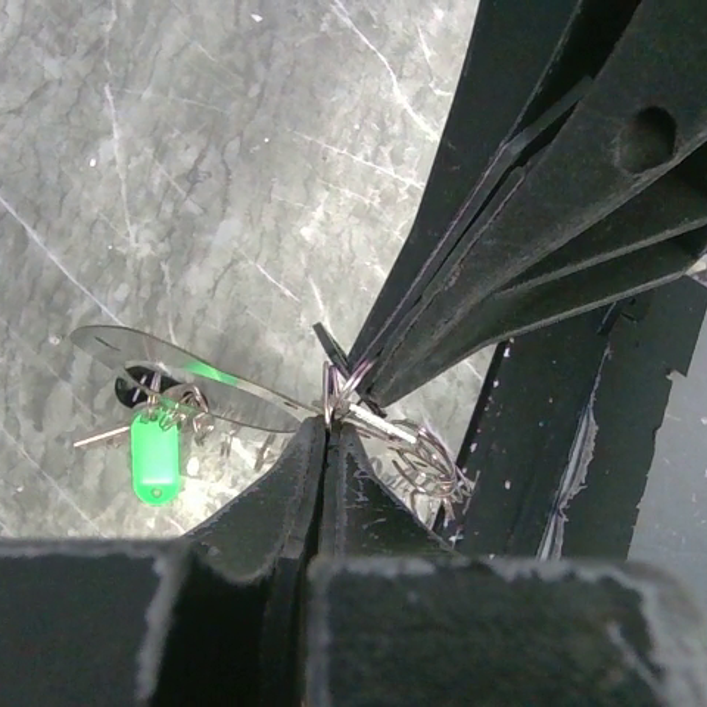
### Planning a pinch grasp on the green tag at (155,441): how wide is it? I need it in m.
0.022

